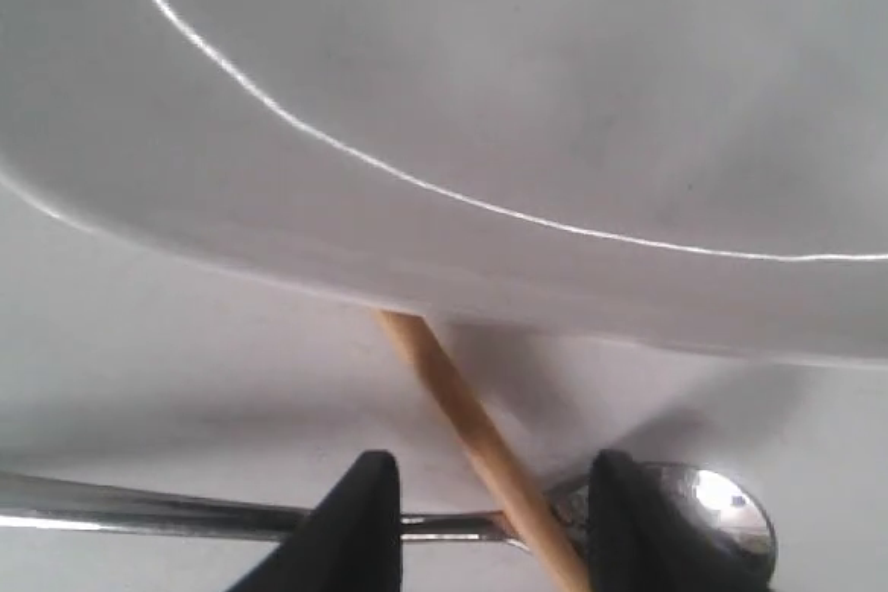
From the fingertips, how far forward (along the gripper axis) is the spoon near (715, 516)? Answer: Roughly 2.9 centimeters
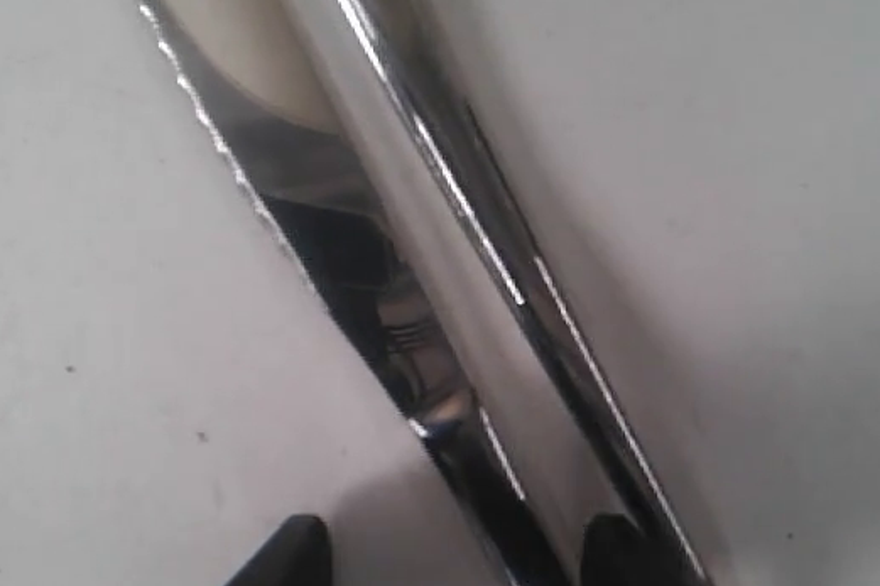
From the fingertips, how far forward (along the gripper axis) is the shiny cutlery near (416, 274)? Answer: Roughly 1.9 centimeters
